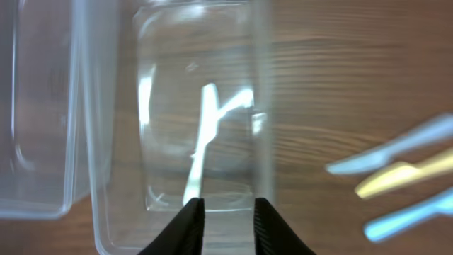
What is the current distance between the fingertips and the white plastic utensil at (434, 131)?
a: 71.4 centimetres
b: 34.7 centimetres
b
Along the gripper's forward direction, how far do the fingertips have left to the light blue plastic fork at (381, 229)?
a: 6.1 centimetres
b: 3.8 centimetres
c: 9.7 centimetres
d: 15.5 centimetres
d
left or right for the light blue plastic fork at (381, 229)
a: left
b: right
b
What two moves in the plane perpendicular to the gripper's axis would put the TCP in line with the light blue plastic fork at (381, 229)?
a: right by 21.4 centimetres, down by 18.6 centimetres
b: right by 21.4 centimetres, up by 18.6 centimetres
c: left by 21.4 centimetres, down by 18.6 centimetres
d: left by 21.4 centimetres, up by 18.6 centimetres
a
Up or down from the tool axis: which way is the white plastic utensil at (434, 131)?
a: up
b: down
b
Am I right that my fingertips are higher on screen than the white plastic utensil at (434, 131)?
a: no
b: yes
a
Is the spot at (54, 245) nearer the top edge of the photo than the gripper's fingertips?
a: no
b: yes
a
